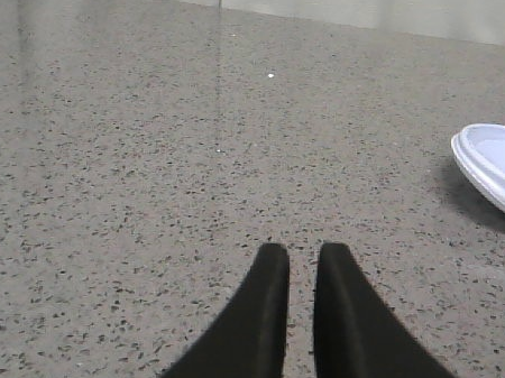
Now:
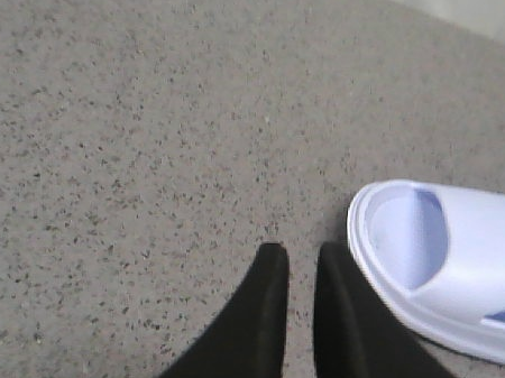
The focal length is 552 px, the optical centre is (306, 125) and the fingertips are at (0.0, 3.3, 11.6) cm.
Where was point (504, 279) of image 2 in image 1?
out of view
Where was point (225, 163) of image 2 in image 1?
[325, 145]
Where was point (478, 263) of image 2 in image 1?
out of view
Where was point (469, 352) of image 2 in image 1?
out of view
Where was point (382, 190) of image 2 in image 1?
[479, 127]
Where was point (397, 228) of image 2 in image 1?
[503, 157]
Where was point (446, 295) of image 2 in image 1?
out of view
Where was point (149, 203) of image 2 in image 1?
[268, 173]
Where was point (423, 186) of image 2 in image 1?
out of view
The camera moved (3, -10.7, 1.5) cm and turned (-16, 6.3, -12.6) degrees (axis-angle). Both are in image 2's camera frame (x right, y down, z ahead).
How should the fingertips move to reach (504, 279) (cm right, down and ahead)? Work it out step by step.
In image 1: out of view, so can't triangulate
Depth ≈ 27.1 cm
Right of the camera = (x - centre x) × depth / focal length = (504 - 306) × 27.1 / 552 = 9.7 cm
Down from the camera = (y - centre y) × depth / focal length = (279 - 125) × 27.1 / 552 = 7.6 cm
Offset = (right, down, depth) - fingertips = (9.7, 7.6, 27.1) - (0.0, 3.3, 11.6) = (9.7, 4.3, 15.5) cm
Between the fingers? no
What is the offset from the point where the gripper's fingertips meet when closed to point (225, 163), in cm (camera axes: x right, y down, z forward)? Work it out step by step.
In image 1: (325, 145)
Lens distortion: small
Without the rotation = (325, 145) rotated by (16, -6.3, 12.6) degrees = (276, -14)
Parallax in y = -14 - 163 = -177 px
Pixels from centre = -14 - 125 = -139 px
Depth = (focal length × move down - pixels from centre × move ahead) / parallax = (552 × (-10.7) - (-139) × 1.5) / (-177) = (-5906.4 - (-208.5)) / (-177) = -5697.9 / (-177) = 32.2 cm
Right of the camera = (x - centre x) × depth / focal length = (225 - 306) × 32.2 / 552 = -4.7 cm
Down from the camera = (y - centre y) × depth / focal length = (163 - 125) × 32.2 / 552 = 2.2 cm
Offset = (right, down, depth) - fingertips = (-4.7, 2.2, 32.2) - (0.0, 3.3, 11.6) = (-4.7, -1.1, 20.6) cm
Between the fingers? no
